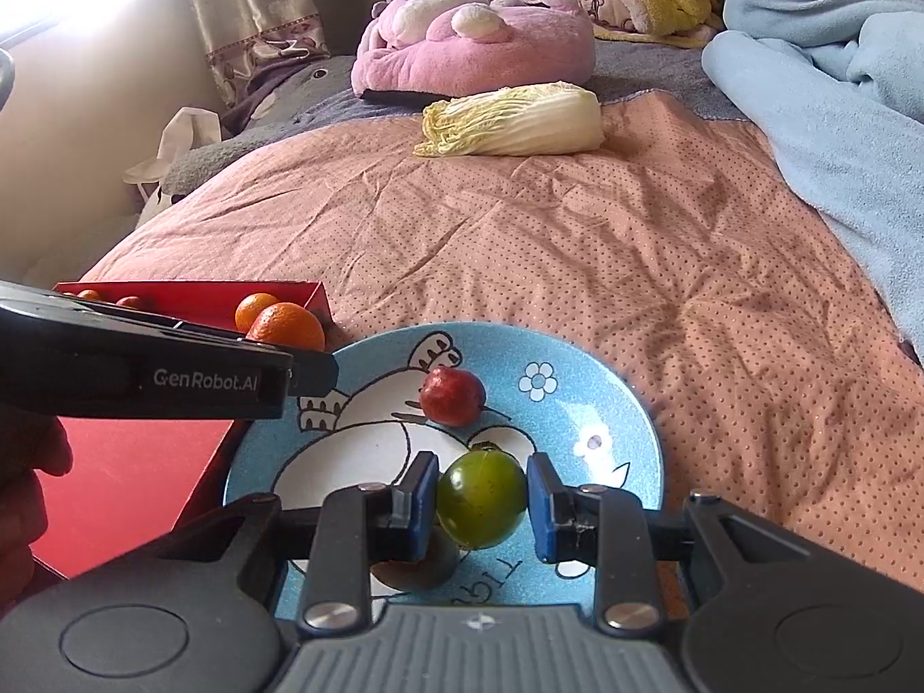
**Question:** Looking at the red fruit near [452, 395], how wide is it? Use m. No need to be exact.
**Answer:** around 0.03 m

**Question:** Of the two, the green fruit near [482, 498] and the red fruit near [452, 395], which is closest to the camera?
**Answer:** the green fruit

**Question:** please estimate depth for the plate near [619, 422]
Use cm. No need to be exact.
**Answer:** around 24 cm

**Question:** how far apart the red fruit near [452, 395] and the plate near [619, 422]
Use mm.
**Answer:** around 86 mm

